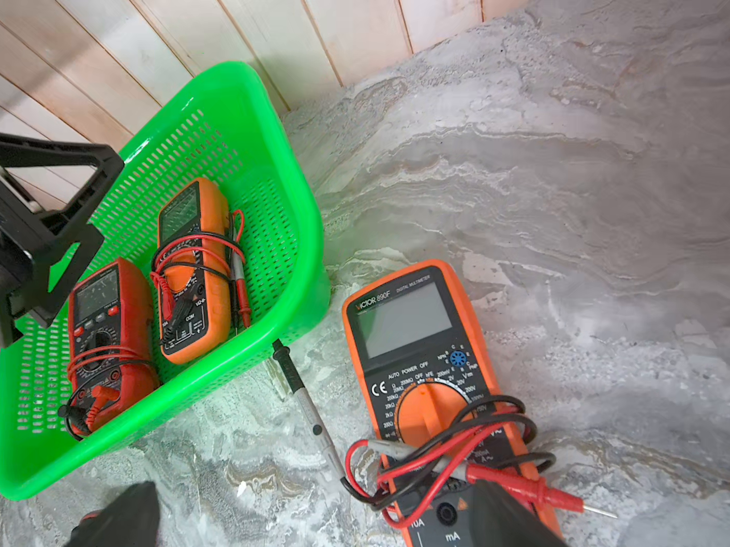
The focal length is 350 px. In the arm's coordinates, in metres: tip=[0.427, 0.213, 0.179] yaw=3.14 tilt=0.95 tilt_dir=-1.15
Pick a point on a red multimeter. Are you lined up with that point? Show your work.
Red multimeter: at (111, 334)
Spot straight below the gripper: (418, 479)
Offset right in the image: about -0.277 m
Offset up in the image: about 0.108 m
Image right, in the arm's axes = (cos(yaw), sin(yaw)) = (cos(3.14), sin(3.14)) = (-1.000, 0.002)
Image up, in the arm's axes = (-sin(yaw), cos(yaw)) = (-0.002, -1.000)
Move = offset right * image right + offset up * image up = -0.277 * (-1.000, 0.002) + 0.108 * (-0.002, -1.000) = (0.277, -0.109) m
New position = tip + move = (0.427, 0.213) + (0.277, -0.109) = (0.704, 0.104) m
Distance to move = sqrt(0.277^2 + (-0.109)^2) = 0.298 m
Lined up (within 0.02 m)? 0.298 >= 0.02, so no
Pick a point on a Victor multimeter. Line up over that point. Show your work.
Victor multimeter: at (419, 375)
Spot straight below the gripper: (418, 479)
Offset right in the image: about 0.001 m
Offset up in the image: about 0.053 m
Image right, in the arm's axes = (cos(yaw), sin(yaw)) = (cos(3.14), sin(3.14)) = (-1.000, 0.002)
Image up, in the arm's axes = (-sin(yaw), cos(yaw)) = (-0.002, -1.000)
Move = offset right * image right + offset up * image up = 0.001 * (-1.000, 0.002) + 0.053 * (-0.002, -1.000) = (-0.001, -0.053) m
New position = tip + move = (0.427, 0.213) + (-0.001, -0.053) = (0.426, 0.160) m
Distance to move = sqrt((-0.001)^2 + (-0.053)^2) = 0.053 m
Already lined up (within 0.02 m)? 0.053 >= 0.02, so no
